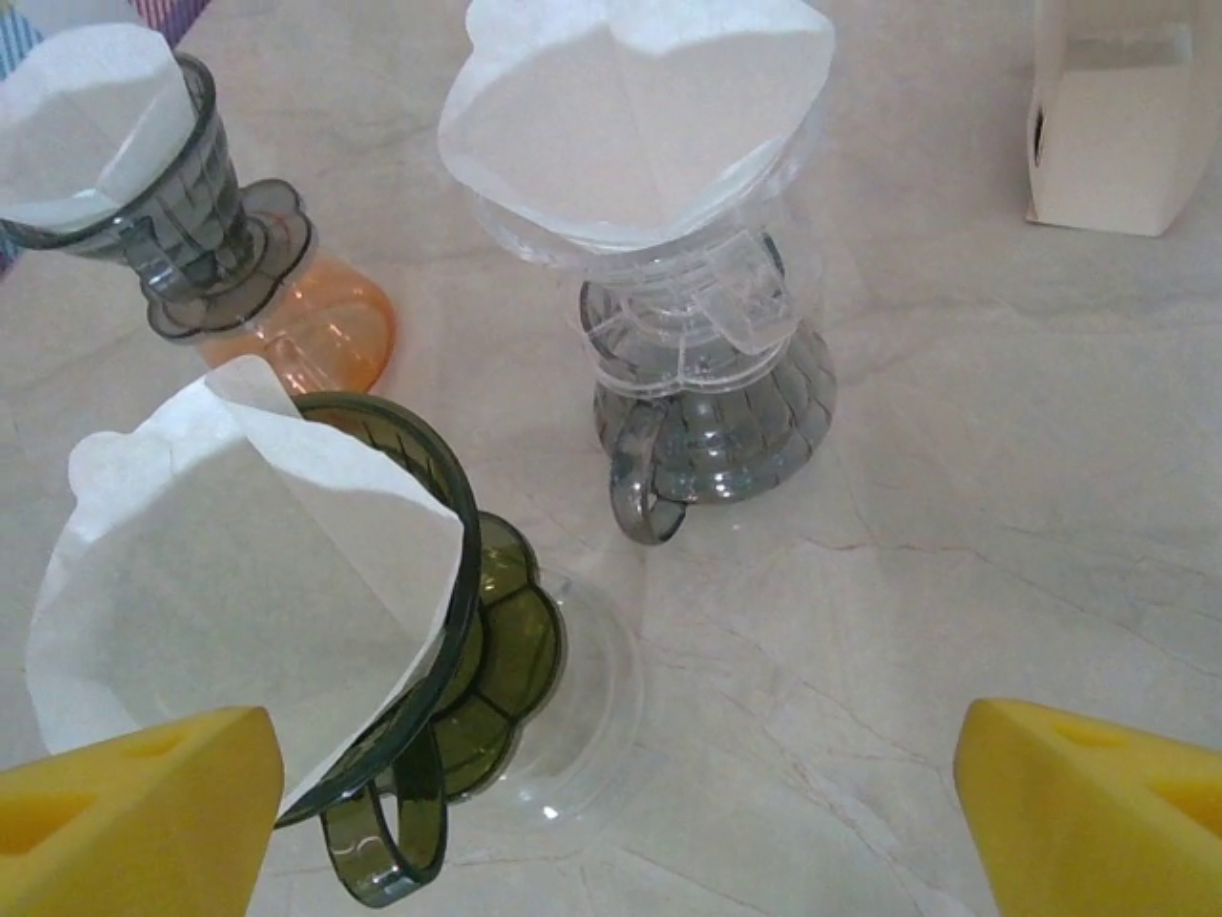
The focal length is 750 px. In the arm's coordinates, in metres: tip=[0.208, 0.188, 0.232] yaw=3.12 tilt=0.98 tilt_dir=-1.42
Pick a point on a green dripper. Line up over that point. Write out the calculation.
Green dripper: pixel (461, 633)
Going straight down, the gripper lands at: (763, 825)
Error right in the image ~ -0.045 m
Error up in the image ~ 0.031 m
Image right, in the arm's axes = (cos(yaw), sin(yaw)) = (cos(3.12), sin(3.12)) = (-1.000, 0.022)
Image up, in the arm's axes = (-sin(yaw), cos(yaw)) = (-0.022, -1.000)
Move = error right * image right + error up * image up = -0.045 * (-1.000, 0.022) + 0.031 * (-0.022, -1.000) = (0.044, -0.032) m
Target = tip + move = (0.208, 0.188) + (0.044, -0.032) = (0.252, 0.156) m
Distance to move = sqrt(0.044**2 + (-0.032)**2) = 0.054 m
Lined up to begin with (within 0.02 m)? 0.054 >= 0.02, so no
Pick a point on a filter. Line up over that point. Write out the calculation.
Filter: pixel (631, 106)
Going straight down, the gripper lands at: (763, 825)
Error right in the image ~ -0.003 m
Error up in the image ~ 0.178 m
Image right, in the arm's axes = (cos(yaw), sin(yaw)) = (cos(3.12), sin(3.12)) = (-1.000, 0.022)
Image up, in the arm's axes = (-sin(yaw), cos(yaw)) = (-0.022, -1.000)
Move = error right * image right + error up * image up = -0.003 * (-1.000, 0.022) + 0.178 * (-0.022, -1.000) = (-0.001, -0.178) m
Target = tip + move = (0.208, 0.188) + (-0.001, -0.178) = (0.207, 0.010) m
Distance to move = sqrt((-0.001)**2 + (-0.178)**2) = 0.178 m
Lined up to begin with (within 0.02 m)? 0.178 >= 0.02, so no
